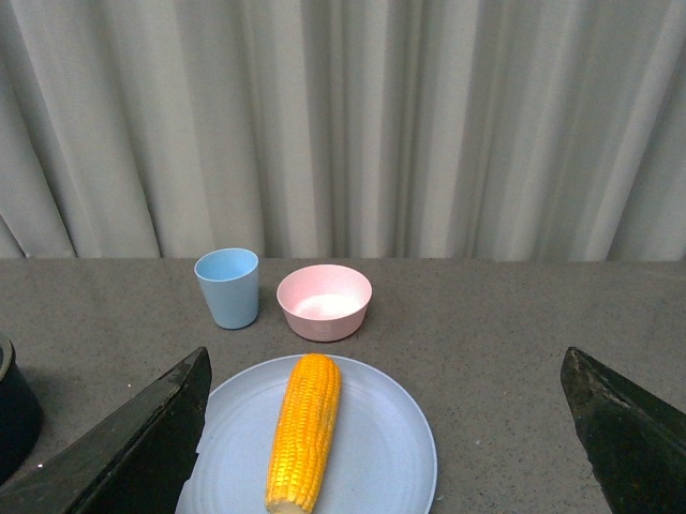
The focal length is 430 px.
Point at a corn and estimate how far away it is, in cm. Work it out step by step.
Pixel: (306, 429)
Endpoints: (275, 430), (331, 440)
Span in the image = √((331 − 275)² + (440 − 430)²) = 57 px
True span ≈ 4.8 cm
Depth = focal length × true span / span in the image = 430 × 4.8 / 57 = 36.2 cm
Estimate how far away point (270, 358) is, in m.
0.503
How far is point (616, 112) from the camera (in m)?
0.590
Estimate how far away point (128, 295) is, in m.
0.619
